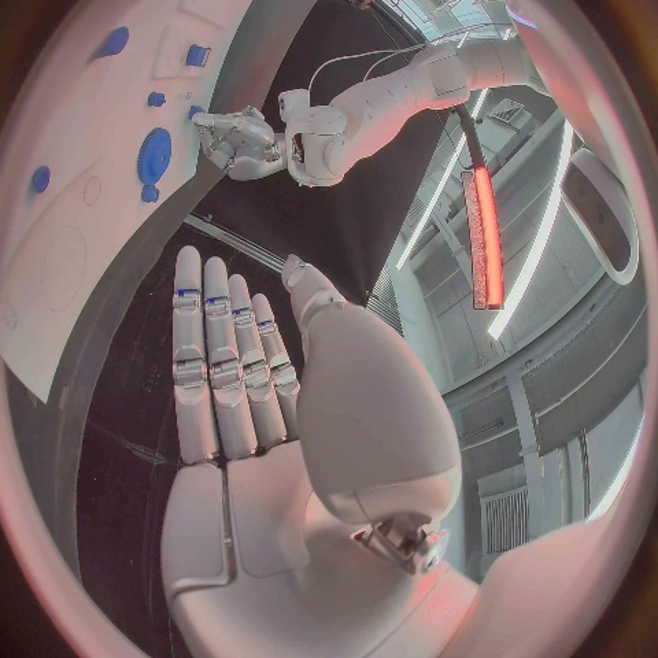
In this photo, of point <455, 335> and point <193, 159>, the more distant one is point <455, 335>.
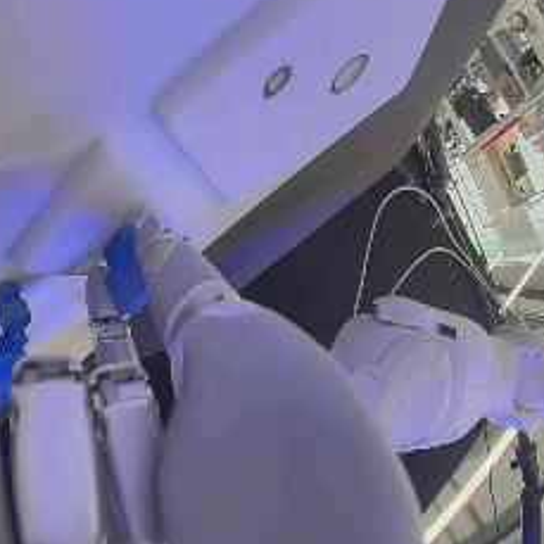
In this photo, of point <27, 186> and point <238, 157>, the more distant one is point <238, 157>.
